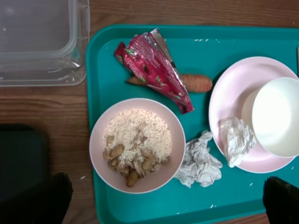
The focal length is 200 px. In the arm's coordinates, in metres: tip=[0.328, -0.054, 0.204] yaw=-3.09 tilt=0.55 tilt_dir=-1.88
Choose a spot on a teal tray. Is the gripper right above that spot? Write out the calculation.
Teal tray: at (248, 196)
Where the gripper would land: (137, 144)
Gap right in the picture ≈ 0.187 m
Gap up in the picture ≈ -0.091 m
Picture right, in the arm's axes = (cos(yaw), sin(yaw)) = (cos(-3.09), sin(-3.09)) = (-0.999, -0.052)
Picture up, in the arm's axes = (-sin(yaw), cos(yaw)) = (0.052, -0.999)
Move = gap right × picture right + gap up × picture up = 0.187 × (-0.999, -0.052) + (-0.091) × (0.052, -0.999) = (-0.192, 0.081) m
New position = tip + move = (0.328, -0.054) + (-0.192, 0.081) = (0.136, 0.027) m
Length of the move = √((-0.192)² + 0.081²) = 0.208 m
Lined up (within 0.02 m)? 0.208 ≥ 0.02, so no
